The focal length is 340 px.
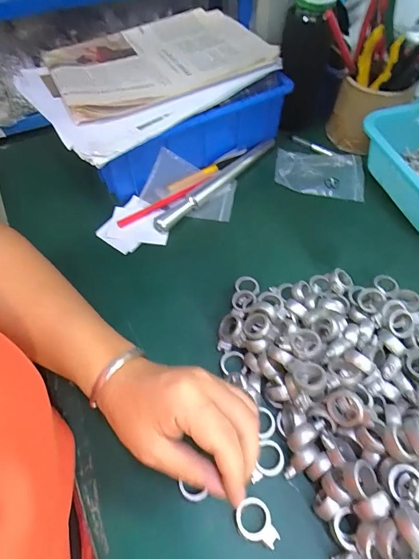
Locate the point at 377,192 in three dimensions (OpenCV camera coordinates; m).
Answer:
(0.226, -0.118, 0.458)

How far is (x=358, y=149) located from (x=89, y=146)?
1.244ft

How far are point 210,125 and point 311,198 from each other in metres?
0.166

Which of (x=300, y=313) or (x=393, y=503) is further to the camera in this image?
(x=300, y=313)

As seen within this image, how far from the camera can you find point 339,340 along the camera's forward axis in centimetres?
29.6

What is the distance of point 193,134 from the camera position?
0.432 m

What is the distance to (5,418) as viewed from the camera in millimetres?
186

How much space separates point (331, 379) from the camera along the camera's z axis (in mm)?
274

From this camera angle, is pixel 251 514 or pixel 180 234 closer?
pixel 251 514

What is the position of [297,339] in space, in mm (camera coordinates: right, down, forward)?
(77, 53, 297)

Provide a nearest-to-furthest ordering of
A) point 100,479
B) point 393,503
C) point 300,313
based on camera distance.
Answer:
point 393,503
point 100,479
point 300,313

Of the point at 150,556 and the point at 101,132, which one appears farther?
the point at 101,132

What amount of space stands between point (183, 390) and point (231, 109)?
368mm

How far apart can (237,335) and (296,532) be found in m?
0.160

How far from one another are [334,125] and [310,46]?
0.113 meters

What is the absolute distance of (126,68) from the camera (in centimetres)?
47.5

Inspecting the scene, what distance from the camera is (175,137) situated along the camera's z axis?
0.418m

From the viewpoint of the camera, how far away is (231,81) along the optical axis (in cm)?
43.9

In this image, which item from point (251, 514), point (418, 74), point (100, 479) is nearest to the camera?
point (251, 514)

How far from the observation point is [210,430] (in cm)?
20.6

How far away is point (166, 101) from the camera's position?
43.1 cm

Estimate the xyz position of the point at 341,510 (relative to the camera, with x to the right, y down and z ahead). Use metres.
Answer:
(0.096, 0.169, 0.248)

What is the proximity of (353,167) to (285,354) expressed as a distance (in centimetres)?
31.7
